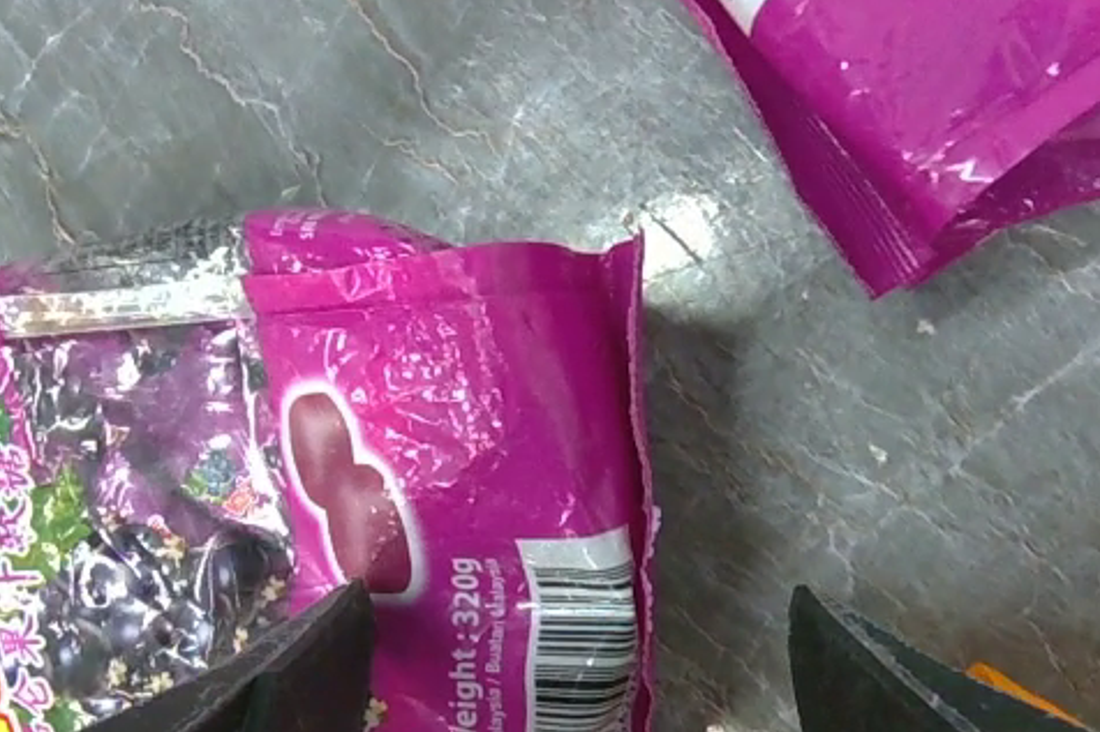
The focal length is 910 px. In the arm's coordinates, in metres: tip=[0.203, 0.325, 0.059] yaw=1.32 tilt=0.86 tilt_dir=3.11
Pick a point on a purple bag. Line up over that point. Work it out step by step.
Purple bag: at (130, 451)
Going straight down, the gripper lands at: (580, 615)
Gap right in the image ≈ -0.079 m
Gap up in the image ≈ 0.028 m
Image right, in the arm's axes = (cos(yaw), sin(yaw)) = (cos(1.32), sin(1.32)) = (0.248, 0.969)
Image up, in the arm's axes = (-sin(yaw), cos(yaw)) = (-0.969, 0.248)
Move = gap right · image right + gap up · image up = -0.079 · (0.248, 0.969) + 0.028 · (-0.969, 0.248) = (-0.047, -0.070) m
New position = tip + move = (0.203, 0.325) + (-0.047, -0.070) = (0.156, 0.255) m
Distance to move = √((-0.047)² + (-0.070)²) = 0.084 m
Lined up already (within 0.02 m)? 0.084 ≥ 0.02, so no
